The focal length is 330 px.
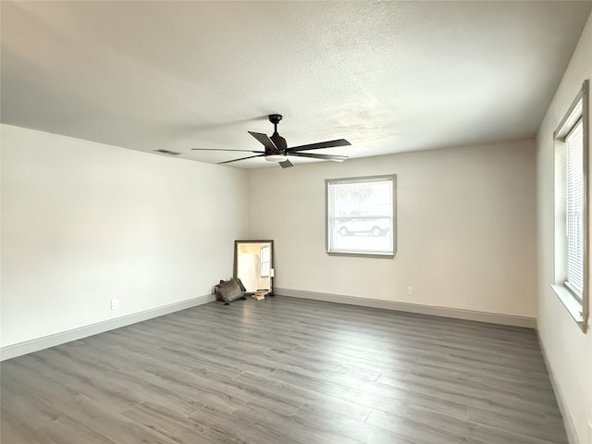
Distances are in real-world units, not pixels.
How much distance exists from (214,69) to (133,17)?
0.67 meters

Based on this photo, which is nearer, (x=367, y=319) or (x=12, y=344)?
(x=12, y=344)

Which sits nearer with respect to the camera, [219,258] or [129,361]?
[129,361]

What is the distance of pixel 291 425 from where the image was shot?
238 cm

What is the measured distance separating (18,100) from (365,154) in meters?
4.33

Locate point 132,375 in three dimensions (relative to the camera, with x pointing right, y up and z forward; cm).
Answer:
(-157, -147, 321)

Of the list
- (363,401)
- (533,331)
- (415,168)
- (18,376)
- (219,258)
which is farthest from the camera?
(219,258)

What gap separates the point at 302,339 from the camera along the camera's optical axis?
13.6 ft

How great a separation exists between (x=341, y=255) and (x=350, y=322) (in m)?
1.45

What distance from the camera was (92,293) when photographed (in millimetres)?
4453

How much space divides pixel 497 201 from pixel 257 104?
3.67 metres

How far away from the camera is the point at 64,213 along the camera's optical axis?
4148mm

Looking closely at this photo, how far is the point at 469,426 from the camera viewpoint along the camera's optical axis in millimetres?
2338

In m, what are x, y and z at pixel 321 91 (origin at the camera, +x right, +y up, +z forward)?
(0.21, 1.08, 2.76)

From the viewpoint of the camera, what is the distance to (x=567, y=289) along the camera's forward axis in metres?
2.64

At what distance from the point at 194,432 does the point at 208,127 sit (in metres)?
2.94

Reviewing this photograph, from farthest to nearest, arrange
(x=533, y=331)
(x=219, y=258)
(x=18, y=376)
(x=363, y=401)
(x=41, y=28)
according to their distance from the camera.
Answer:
(x=219, y=258), (x=533, y=331), (x=18, y=376), (x=363, y=401), (x=41, y=28)

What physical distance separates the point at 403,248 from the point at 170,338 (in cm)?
368

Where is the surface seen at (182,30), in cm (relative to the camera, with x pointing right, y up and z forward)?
(-64, 108, 188)

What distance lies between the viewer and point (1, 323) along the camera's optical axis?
3596 mm

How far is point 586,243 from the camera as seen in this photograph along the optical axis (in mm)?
1805

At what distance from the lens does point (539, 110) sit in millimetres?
3295
